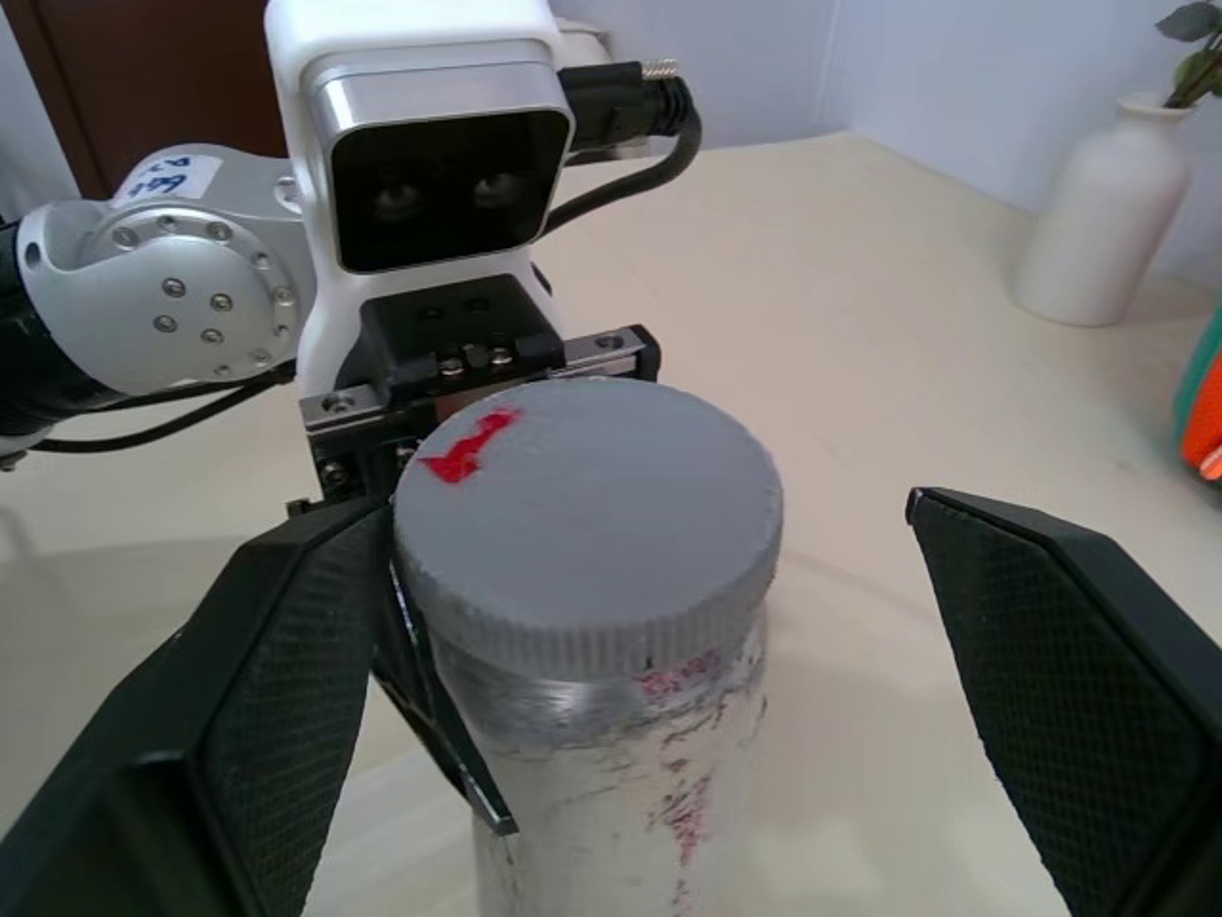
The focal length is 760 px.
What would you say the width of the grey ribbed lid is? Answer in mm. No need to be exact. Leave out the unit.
46
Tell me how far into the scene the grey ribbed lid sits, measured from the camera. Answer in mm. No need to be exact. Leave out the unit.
88
